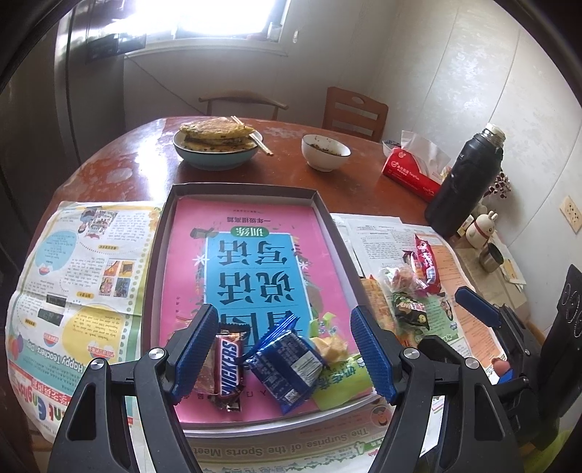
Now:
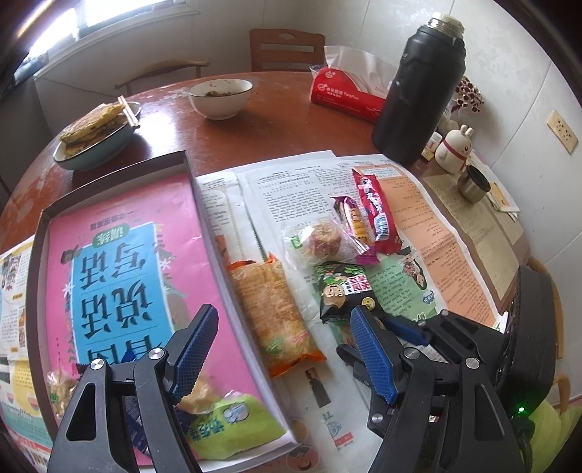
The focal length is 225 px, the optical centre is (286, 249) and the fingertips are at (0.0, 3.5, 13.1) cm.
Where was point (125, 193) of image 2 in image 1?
[261, 204]
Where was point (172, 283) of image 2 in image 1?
[310, 279]
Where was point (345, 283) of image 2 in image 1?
[412, 303]
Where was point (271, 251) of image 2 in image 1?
[371, 275]
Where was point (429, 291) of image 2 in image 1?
[454, 322]
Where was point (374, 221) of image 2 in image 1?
[426, 271]
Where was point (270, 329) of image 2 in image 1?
[377, 317]
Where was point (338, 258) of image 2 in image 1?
[409, 287]
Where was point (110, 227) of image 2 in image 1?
[248, 225]
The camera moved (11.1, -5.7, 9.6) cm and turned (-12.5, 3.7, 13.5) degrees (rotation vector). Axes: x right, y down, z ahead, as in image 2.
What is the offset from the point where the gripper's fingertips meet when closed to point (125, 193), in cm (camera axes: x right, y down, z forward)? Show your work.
In image 1: (261, 204)
Lens distortion: too large to triangulate
Depth ≈ 21.2 cm
Right of the camera ≈ -19.3 cm
Down from the camera ≈ -6.7 cm
Offset = (right, down, depth) - fingertips = (-19.3, -6.7, 21.2) - (0.0, 3.5, 13.1) = (-19.3, -10.2, 8.1) cm
Would the fingertips close on that exact spot? no
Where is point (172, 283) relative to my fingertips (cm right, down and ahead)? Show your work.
In image 1: (310, 279)
Lens distortion: too large to triangulate
Depth ≈ 17.5 cm
Right of the camera ≈ -9.9 cm
Down from the camera ≈ 3.0 cm
Offset = (right, down, depth) - fingertips = (-9.9, 3.0, 17.5) - (0.0, 3.5, 13.1) = (-9.9, -0.5, 4.4) cm
Would the fingertips close on that exact spot? no
